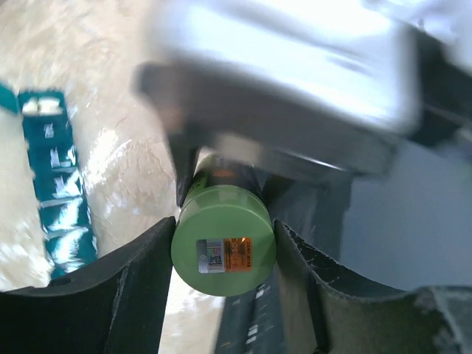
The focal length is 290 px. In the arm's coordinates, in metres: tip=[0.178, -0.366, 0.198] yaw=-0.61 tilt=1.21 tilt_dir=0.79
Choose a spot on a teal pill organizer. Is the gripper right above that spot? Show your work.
Teal pill organizer: pixel (58, 199)
Going straight down, the gripper lands at: (224, 226)
Error right in the picture ≈ -0.100 m
Error up in the picture ≈ 0.044 m
Picture right, in the arm's axes = (cos(yaw), sin(yaw)) = (cos(-0.61), sin(-0.61)) = (0.820, -0.573)
Picture up, in the arm's axes = (-sin(yaw), cos(yaw)) = (0.573, 0.820)
Move = error right × picture right + error up × picture up = -0.100 × (0.820, -0.573) + 0.044 × (0.573, 0.820) = (-0.057, 0.093) m
Target = tip + move = (0.178, -0.366) + (-0.057, 0.093) = (0.121, -0.273) m
Length of the move = √((-0.057)² + 0.093²) = 0.109 m
Lined up (within 0.02 m)? 0.109 ≥ 0.02, so no
